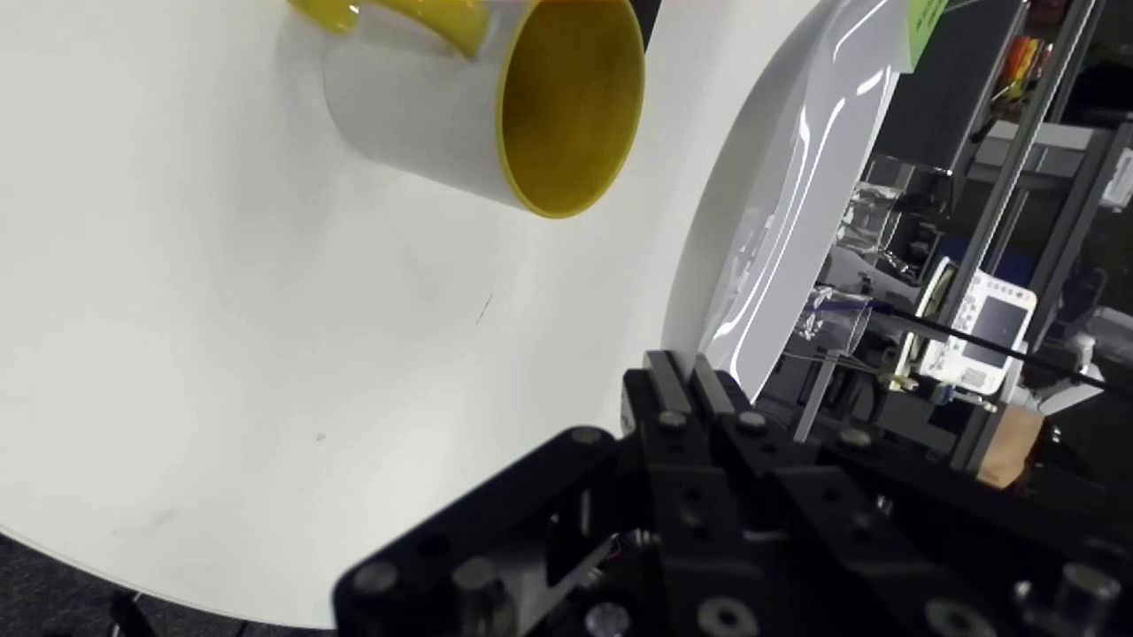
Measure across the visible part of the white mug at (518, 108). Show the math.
Actual size: about 12.2 cm
Edge pixels: (329, 108), (640, 108)
Size in the image = 640 - 329 = 311 px
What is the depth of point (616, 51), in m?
0.248
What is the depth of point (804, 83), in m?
0.157
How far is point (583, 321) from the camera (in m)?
0.462
